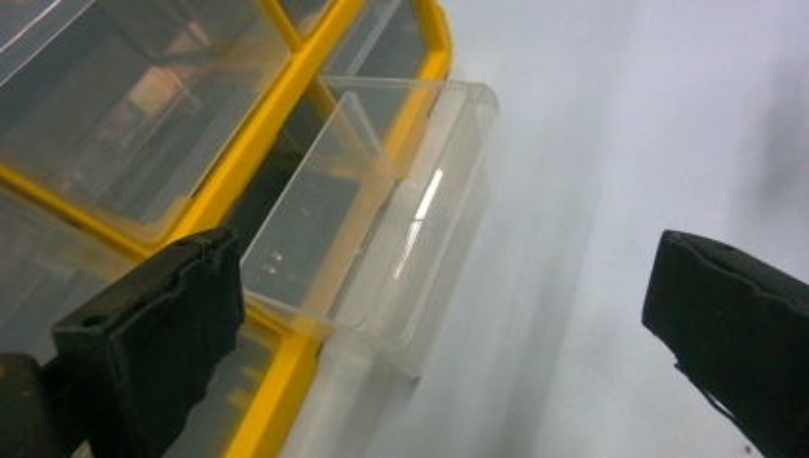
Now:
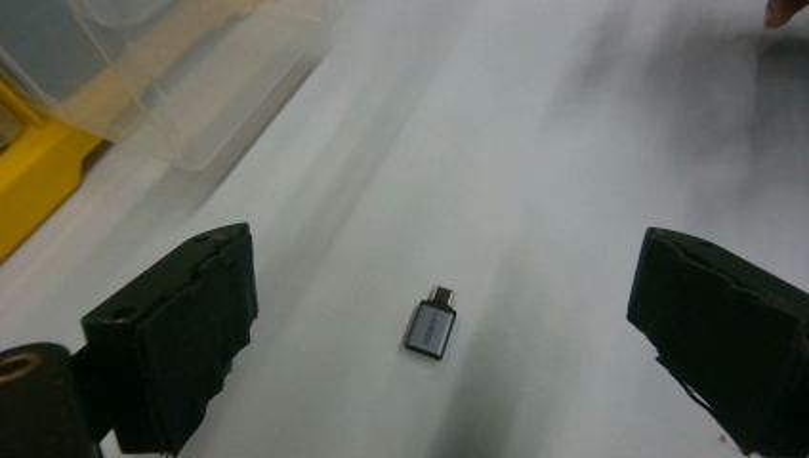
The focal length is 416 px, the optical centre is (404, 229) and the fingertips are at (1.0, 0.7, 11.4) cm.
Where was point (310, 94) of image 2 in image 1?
[480, 255]
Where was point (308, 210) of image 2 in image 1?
[509, 385]
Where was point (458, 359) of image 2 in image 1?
out of view
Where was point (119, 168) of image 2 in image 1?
[340, 351]
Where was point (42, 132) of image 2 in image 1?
[291, 342]
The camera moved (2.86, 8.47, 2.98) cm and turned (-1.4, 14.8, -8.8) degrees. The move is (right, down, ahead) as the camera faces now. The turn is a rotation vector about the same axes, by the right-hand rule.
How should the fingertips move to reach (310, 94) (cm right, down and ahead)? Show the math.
In image 1: (480, 255)
Lens distortion: small
Corrected for the turn = (480, 255) rotated by (1.4, -14.8, 8.8) degrees = (368, 247)
Shift in y = 247 − 94 = 153 px
Pixels from centre = 247 − 229 = 18 px
Depth = (focal length × move down − pixels from centre × move ahead) / shift = (416 × 8.47 − 18 × 2.98) / 153 = (3523.52 − 53.64) / 153 = 3469.88 / 153 = 22.7 cm
Right of the camera = (x − centre x) × depth / focal length = (310 − 404) × 22.7 / 416 = -5.1 cm
Down from the camera = (y − centre y) × depth / focal length = (94 − 229) × 22.7 / 416 = -7.4 cm
Offset = (right, down, depth) − fingertips = (-5.1, -7.4, 22.7) − (1.0, 0.7, 11.4) = (-6.1, -8.1, 11.3) cm
Would closing now pinch that exact spot? no
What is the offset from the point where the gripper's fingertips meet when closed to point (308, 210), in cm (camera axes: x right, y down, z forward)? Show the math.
In image 1: (509, 385)
Lens distortion: small
Corrected for the turn = (509, 385) rotated by (1.4, -14.8, 8.8) degrees = (376, 376)
Shift in y = 376 − 210 = 166 px
Pixels from centre = 376 − 229 = 147 px
Depth = (focal length × move down − pixels from centre × move ahead) / shift = (416 × 8.47 − 147 × 2.98) / 166 = (3523.52 − 438.06) / 166 = 3085.46 / 166 = 18.6 cm
Right of the camera = (x − centre x) × depth / focal length = (308 − 404) × 18.6 / 416 = -4.3 cm
Down from the camera = (y − centre y) × depth / focal length = (210 − 229) × 18.6 / 416 = -0.8 cm
Offset = (right, down, depth) − fingertips = (-4.3, -0.8, 18.6) − (1.0, 0.7, 11.4) = (-5.3, -1.5, 7.2) cm
Would closing now pinch that exact spot? no
